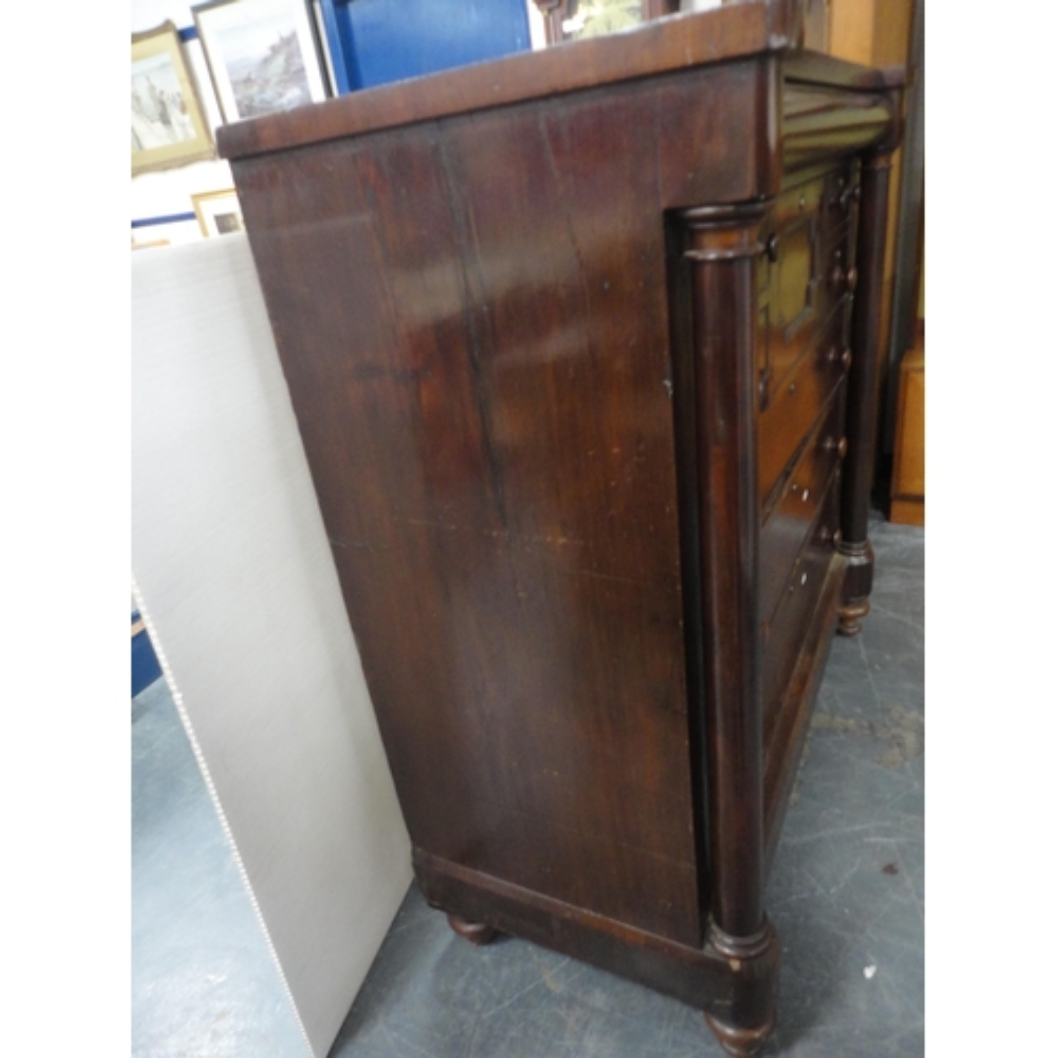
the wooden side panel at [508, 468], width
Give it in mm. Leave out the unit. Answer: 478
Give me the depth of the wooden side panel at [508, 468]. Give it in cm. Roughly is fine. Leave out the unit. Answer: 132
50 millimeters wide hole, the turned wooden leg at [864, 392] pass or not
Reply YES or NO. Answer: NO
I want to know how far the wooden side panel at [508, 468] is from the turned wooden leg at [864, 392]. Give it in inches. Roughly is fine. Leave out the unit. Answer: 45
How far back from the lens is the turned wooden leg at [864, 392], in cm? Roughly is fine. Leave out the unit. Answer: 214
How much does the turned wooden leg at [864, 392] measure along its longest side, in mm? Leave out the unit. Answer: 1059
